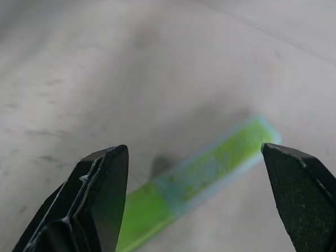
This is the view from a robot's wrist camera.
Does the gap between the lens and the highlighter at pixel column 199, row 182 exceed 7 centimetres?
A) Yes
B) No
A
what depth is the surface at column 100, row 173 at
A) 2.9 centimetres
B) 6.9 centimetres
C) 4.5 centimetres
B
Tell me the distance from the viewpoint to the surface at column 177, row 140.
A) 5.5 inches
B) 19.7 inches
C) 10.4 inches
A
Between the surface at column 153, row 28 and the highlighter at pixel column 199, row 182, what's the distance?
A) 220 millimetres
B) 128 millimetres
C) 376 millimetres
B
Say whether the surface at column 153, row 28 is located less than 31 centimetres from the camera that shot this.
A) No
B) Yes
B
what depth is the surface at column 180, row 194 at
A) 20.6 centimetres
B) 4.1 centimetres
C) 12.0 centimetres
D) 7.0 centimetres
C
